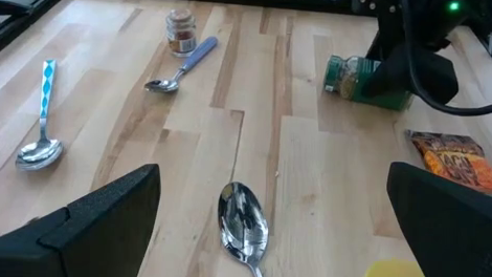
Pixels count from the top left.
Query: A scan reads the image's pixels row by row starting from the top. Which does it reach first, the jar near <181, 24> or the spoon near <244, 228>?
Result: the jar
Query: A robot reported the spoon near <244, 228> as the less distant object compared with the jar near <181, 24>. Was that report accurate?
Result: yes
